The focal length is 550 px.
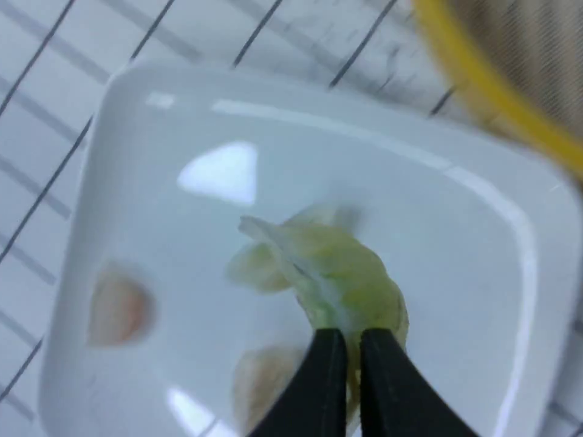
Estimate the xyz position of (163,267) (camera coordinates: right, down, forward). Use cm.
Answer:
(-6.6, 2.5, 28.6)

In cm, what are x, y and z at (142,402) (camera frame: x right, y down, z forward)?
(-7.9, 9.8, 29.9)

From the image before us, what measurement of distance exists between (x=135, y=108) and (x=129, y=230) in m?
0.061

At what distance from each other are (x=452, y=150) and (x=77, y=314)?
0.207 meters

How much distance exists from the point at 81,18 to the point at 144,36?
35mm

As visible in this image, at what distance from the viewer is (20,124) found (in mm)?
293

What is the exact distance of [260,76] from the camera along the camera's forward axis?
256 millimetres

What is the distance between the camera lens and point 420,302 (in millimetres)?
256

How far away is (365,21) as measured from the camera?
24.8 cm

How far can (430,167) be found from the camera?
0.245 meters

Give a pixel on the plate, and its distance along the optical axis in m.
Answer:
[480, 182], 0.239 m

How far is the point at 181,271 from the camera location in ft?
0.932

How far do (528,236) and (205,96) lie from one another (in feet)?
0.524

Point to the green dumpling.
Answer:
(334, 273)

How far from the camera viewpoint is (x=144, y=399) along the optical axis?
29.9 centimetres

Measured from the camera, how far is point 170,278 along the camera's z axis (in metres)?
0.286
